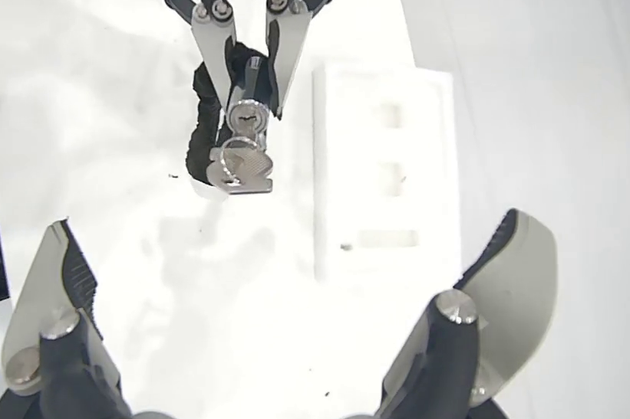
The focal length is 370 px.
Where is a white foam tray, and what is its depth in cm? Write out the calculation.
Location: (381, 165)
Edges: (386, 67), (386, 279)
Size in pixels = 279 - 67 = 212 px
Real size ≈ 29.6 cm
Depth = focal length * real size / size in pixels = 370 * 29.6 / 212 = 51.7 cm
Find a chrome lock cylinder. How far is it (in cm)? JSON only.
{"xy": [248, 116], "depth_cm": 16.6}
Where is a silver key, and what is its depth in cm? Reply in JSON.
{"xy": [239, 172], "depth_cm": 17.9}
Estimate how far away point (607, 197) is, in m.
1.43
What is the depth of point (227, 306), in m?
0.48
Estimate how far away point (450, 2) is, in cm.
131.5
